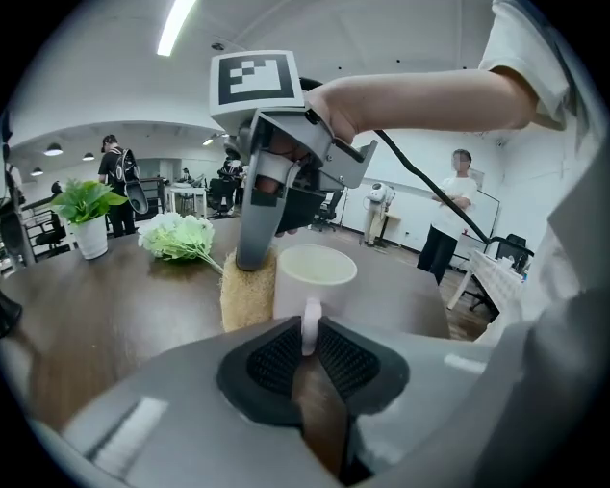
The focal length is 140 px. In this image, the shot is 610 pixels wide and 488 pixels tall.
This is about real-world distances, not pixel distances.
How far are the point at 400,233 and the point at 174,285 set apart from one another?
3895 millimetres

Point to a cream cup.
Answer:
[314,277]

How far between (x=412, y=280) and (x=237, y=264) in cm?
38.3

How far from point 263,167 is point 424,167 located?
389.9 centimetres

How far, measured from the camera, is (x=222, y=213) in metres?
2.63

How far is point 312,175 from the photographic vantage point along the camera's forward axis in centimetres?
13.5

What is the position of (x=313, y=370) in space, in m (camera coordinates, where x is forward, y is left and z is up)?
(0.118, -0.008, -0.126)

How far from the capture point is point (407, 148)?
2524 mm

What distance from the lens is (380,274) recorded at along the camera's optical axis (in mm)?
320

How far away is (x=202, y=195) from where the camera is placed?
2.75 metres

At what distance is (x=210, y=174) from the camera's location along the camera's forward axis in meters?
3.74

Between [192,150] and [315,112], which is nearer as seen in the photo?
[315,112]

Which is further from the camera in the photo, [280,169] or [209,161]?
[209,161]

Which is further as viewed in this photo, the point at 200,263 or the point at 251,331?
the point at 200,263

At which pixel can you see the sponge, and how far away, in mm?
(248, 292), 128 mm

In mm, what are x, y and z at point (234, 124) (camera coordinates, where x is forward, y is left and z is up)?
(94, 59, 99)

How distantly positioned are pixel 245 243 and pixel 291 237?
370mm

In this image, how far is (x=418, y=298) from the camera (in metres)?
0.24

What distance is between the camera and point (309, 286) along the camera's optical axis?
0.379ft
